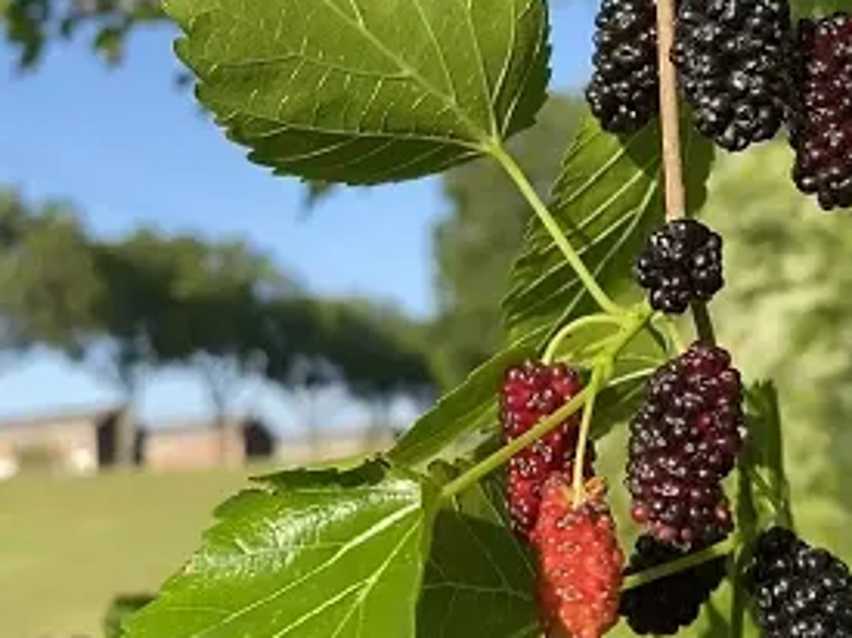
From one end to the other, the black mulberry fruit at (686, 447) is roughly 2.3 centimetres.
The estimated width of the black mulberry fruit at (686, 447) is 1.2 centimetres.
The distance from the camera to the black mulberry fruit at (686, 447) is 30.5 centimetres.
